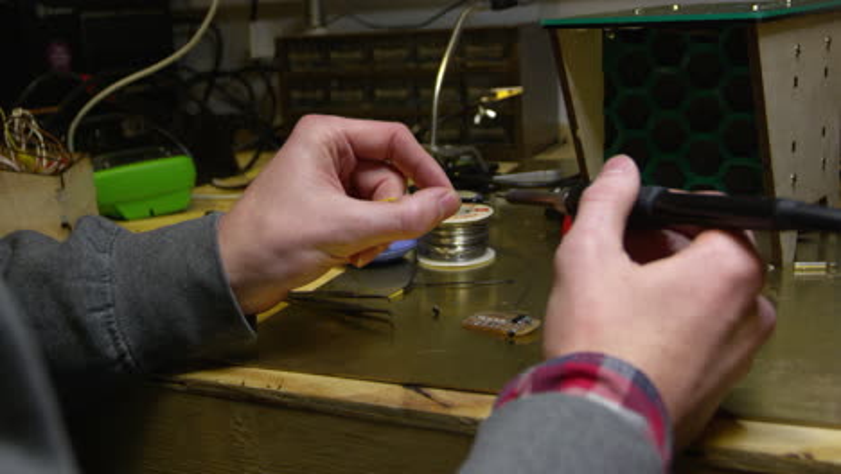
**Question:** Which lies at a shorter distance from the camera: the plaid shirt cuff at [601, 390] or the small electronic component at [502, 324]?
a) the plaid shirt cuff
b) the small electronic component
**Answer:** a

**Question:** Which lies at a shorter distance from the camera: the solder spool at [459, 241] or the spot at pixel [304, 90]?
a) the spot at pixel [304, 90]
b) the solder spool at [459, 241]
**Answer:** b

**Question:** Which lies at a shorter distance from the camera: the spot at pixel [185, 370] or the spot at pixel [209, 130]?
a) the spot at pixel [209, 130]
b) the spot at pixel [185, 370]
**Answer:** b

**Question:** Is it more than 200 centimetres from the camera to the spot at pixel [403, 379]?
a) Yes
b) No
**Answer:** b

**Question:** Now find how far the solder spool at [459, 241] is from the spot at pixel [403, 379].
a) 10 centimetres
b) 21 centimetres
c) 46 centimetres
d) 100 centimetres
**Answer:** b

